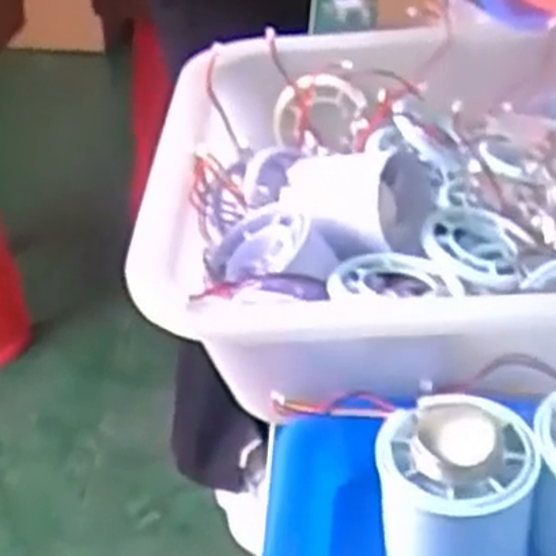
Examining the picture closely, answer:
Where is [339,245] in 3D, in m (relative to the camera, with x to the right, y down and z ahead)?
(0.027, -0.014, 0.434)

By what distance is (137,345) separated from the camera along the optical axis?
1.50 metres

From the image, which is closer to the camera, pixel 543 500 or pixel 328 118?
pixel 543 500

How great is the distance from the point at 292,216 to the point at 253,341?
0.285 feet

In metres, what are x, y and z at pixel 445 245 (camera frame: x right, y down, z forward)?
(0.075, -0.015, 0.445)

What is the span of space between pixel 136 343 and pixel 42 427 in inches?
7.02

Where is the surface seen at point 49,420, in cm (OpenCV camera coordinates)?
(-31.7, 19.7, 142.8)

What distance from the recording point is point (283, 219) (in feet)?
1.44

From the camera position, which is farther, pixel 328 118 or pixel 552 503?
pixel 328 118

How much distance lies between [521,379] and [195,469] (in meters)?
0.88

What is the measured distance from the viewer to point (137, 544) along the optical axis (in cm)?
128.9

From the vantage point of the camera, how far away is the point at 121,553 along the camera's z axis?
1.29 m

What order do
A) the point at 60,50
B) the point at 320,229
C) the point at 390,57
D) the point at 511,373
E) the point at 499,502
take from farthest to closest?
the point at 60,50 > the point at 390,57 > the point at 320,229 > the point at 511,373 > the point at 499,502

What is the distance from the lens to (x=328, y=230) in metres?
0.44

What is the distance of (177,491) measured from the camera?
1348 mm

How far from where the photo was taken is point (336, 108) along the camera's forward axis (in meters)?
0.56

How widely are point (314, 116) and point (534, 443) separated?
0.27 metres

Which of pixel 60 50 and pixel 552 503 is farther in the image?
pixel 60 50

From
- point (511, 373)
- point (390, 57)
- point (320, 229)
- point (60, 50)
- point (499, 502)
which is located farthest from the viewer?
point (60, 50)

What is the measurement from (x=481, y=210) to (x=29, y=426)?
3.571ft

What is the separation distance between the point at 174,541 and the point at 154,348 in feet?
1.05

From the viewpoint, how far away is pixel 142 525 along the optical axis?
4.355 ft

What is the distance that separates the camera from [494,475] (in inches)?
13.37
